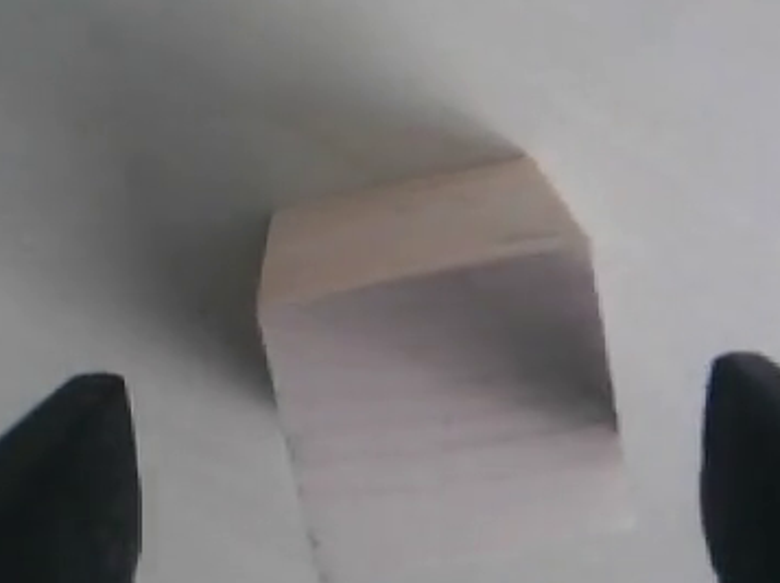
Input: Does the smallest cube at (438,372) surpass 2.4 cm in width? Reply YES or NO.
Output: YES.
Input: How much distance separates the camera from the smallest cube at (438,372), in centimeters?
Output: 12.6 cm.
